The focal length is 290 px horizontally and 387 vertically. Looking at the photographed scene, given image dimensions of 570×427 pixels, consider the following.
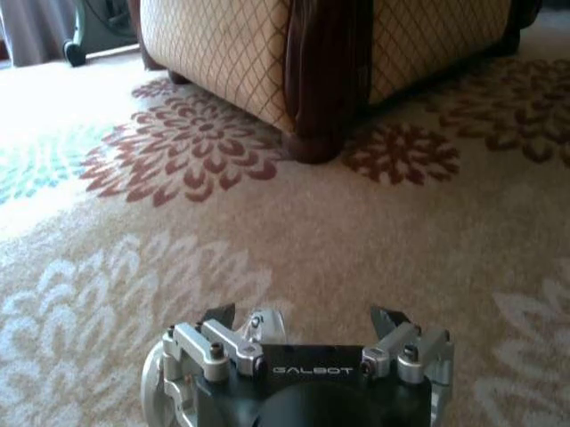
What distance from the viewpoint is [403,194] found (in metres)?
0.434

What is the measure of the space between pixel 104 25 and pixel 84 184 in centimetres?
146.4

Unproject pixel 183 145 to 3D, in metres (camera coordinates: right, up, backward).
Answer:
(-0.234, 0.118, -0.643)

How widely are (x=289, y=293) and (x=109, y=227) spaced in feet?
1.026

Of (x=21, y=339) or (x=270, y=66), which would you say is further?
(x=270, y=66)

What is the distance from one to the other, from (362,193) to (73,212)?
487 millimetres

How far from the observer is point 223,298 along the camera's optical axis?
33.5 cm

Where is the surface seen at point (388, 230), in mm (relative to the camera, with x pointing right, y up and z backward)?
(133, -15, -383)

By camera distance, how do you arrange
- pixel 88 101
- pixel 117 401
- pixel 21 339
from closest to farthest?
1. pixel 117 401
2. pixel 21 339
3. pixel 88 101

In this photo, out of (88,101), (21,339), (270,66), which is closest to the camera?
(21,339)

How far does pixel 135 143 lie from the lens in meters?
0.676

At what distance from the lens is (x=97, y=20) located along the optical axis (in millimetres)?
1606

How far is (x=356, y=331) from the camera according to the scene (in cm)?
28.6

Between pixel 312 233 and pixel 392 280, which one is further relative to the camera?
pixel 312 233

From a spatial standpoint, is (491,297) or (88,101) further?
(88,101)

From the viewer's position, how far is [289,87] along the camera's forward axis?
0.453 metres

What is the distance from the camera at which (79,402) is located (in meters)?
0.263

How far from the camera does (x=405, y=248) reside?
0.357 metres

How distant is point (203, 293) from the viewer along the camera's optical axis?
34.0cm

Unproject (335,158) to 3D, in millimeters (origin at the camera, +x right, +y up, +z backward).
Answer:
(86, 79, -529)

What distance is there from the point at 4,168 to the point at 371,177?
800 mm

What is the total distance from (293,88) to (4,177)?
2.129 feet

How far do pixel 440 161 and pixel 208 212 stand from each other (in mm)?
389
